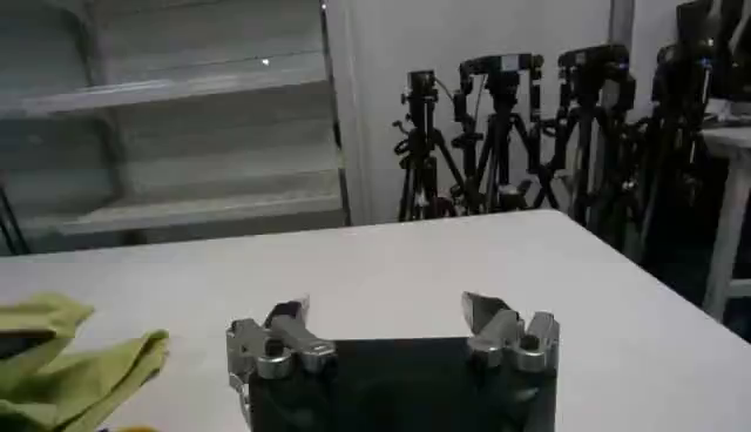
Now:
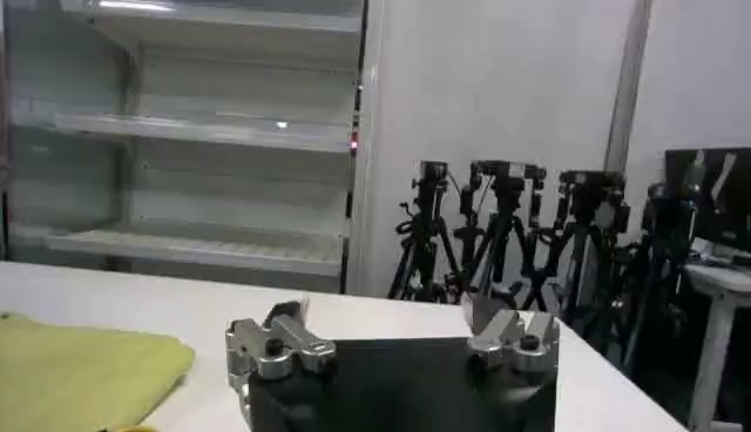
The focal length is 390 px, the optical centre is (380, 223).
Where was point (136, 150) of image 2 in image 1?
[118, 121]
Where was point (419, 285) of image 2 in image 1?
[425, 202]
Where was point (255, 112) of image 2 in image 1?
[224, 55]
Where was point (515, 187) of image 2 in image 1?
[510, 82]
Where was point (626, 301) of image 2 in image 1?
[639, 178]
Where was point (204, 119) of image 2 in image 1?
[175, 73]
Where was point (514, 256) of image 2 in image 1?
[518, 155]
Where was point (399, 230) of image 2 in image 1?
[397, 151]
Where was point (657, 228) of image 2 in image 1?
[669, 96]
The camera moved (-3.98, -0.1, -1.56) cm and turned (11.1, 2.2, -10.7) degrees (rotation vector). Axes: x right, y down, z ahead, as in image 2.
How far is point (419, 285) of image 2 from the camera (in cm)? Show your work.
Match in image 1: (425, 202)
Lens distortion: small
With the camera's turn undone = (425, 202) rotated by (-11.1, -2.2, 10.7) degrees = (406, 285)
Parallax in x = 406 - 419 = -13 px
Pixels from centre = 406 - 380 = 26 px
Depth = (focal length × move right - pixels from centre × move ahead) / parallax = (390 × (-3.98) - 26 × (-1.56)) / (-13) = (-1552.2 - (-40.56)) / (-13) = -1511.64 / (-13) = 116.3 cm
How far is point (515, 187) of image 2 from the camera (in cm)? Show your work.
Match in image 1: (510, 82)
Lens distortion: small
With the camera's turn undone = (510, 82) rotated by (-11.1, -2.2, 10.7) degrees = (504, 187)
Parallax in x = 504 - 515 = -11 px
Pixels from centre = 504 - 380 = 124 px
Depth = (focal length × move right - pixels from centre × move ahead) / parallax = (390 × (-3.98) - 124 × (-1.56)) / (-11) = (-1552.2 - (-193.44)) / (-11) = -1358.76 / (-11) = 123.5 cm
